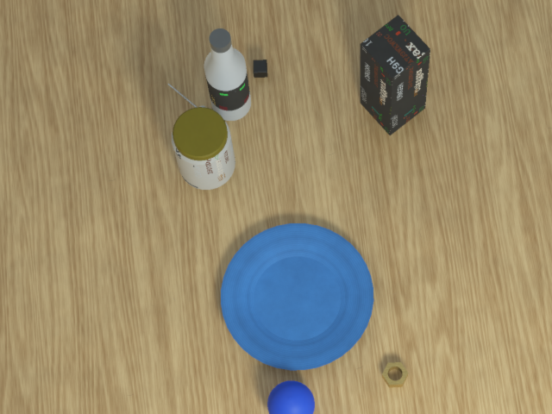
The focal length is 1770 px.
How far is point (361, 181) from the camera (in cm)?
262.2
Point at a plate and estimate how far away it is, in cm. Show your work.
Location: (297, 297)
Opposite edges: (221, 296), (373, 296)
Size in the image = 373 − 221 = 152 px
Physical size ≈ 21.9 cm
Distance = focal length × physical size / size in the image = 1770 × 21.9 / 152 = 255.0 cm
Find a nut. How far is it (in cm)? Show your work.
Location: (398, 367)
Opposite edges: (382, 374), (407, 374)
Size in the image = 407 − 382 = 25 px
Physical size ≈ 3.5 cm
Distance = focal length × physical size / size in the image = 1770 × 3.5 / 25 = 247.8 cm
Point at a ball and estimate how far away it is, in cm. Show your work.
Location: (291, 398)
Opposite edges: (268, 397), (313, 397)
Size in the image = 313 − 268 = 45 px
Physical size ≈ 6.2 cm
Distance = focal length × physical size / size in the image = 1770 × 6.2 / 45 = 243.9 cm
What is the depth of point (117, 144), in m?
2.66
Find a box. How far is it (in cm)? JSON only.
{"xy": [394, 74], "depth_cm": 244.2}
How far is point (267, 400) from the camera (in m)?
2.48
